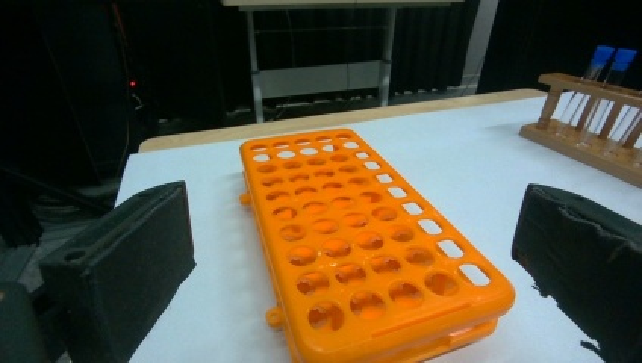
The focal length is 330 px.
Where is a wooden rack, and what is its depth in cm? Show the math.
Position in the image: (618, 162)
Opposite edges: (580, 160), (606, 87)
Apparent size = √((606 − 580)² + (160 − 87)²) = 77 px
Physical size ≈ 8.6 cm
Distance from the camera = focal length × physical size / apparent size = 330 × 8.6 / 77 = 36.9 cm
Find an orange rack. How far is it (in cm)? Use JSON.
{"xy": [392, 294], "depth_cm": 18.2}
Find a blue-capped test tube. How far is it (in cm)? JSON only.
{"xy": [603, 53], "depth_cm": 36.4}
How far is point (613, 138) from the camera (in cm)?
44.7
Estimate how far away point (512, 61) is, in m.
1.393
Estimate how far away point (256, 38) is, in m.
1.832
